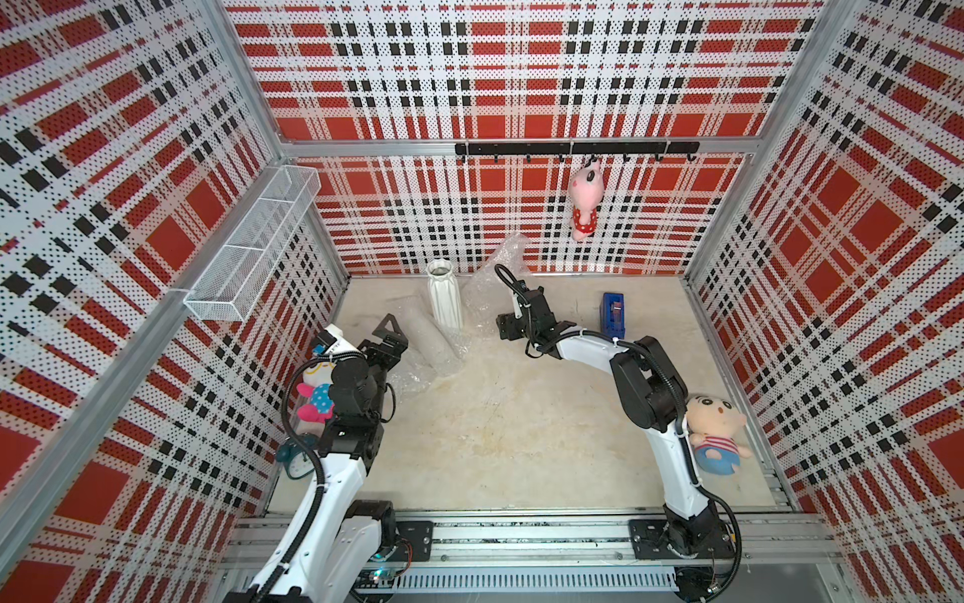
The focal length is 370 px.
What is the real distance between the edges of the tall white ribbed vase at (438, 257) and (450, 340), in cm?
23.3
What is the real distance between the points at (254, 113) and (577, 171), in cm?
78.1
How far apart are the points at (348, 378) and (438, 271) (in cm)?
45.4
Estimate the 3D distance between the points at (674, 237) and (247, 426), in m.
1.26
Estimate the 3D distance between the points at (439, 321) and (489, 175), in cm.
42.5
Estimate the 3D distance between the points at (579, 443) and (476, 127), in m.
0.80
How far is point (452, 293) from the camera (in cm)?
96.2
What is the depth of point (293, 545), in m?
0.44
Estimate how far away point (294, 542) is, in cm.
43.9
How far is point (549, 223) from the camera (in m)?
1.14
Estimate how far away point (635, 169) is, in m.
0.99
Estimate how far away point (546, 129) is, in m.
0.90
